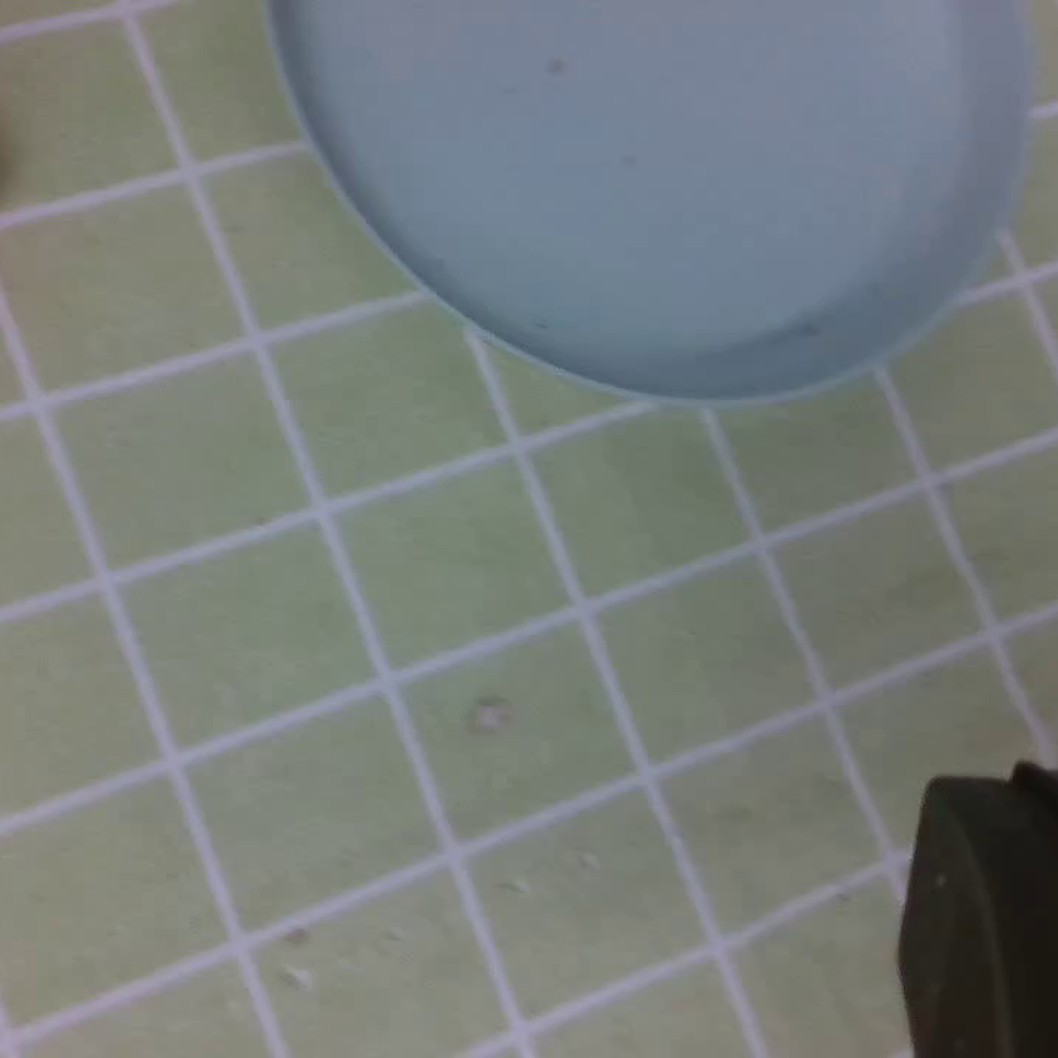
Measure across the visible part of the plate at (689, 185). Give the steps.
True size ≈ 15.8 cm
Edges: (347, 201), (1014, 201)
Size in pixels = 1014 − 347 = 667 px
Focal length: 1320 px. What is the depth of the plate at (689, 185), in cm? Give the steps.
Distance = focal length × true size ÷ size in pixels = 1320 × 15.8 ÷ 667 = 31.3 cm
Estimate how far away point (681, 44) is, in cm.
32.2
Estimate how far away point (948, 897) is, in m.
0.103
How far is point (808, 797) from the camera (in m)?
0.297
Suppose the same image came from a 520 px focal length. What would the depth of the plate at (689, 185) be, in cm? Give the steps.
Distance = focal length × true size ÷ size in pixels = 520 × 15.8 ÷ 667 = 12.3 cm
